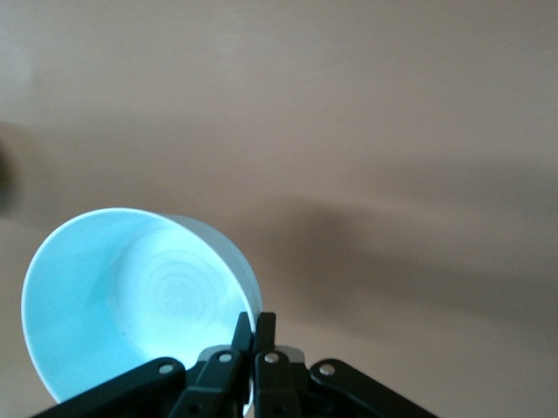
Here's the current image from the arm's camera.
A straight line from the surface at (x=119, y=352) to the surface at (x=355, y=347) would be 0.22 m long.
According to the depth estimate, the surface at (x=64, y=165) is 0.35 m from the camera.
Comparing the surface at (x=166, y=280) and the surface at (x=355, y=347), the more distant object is the surface at (x=355, y=347).
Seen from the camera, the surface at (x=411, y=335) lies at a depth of 0.30 m.
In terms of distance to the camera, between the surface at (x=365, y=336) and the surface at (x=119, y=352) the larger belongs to the surface at (x=365, y=336).
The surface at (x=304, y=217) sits 0.30 m from the camera.
